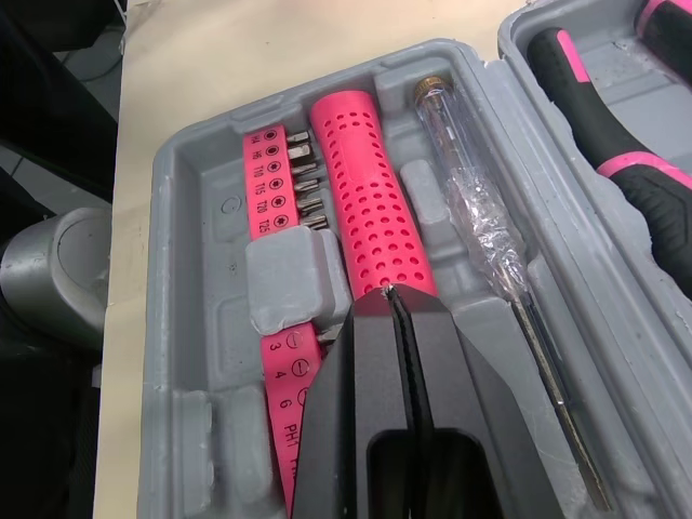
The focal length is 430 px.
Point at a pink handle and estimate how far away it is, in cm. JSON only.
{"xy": [381, 240], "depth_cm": 11.9}
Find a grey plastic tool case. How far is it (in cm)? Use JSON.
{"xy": [619, 318], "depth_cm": 9.4}
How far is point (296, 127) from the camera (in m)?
0.157
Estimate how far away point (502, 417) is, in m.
0.062
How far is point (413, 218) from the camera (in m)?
0.133
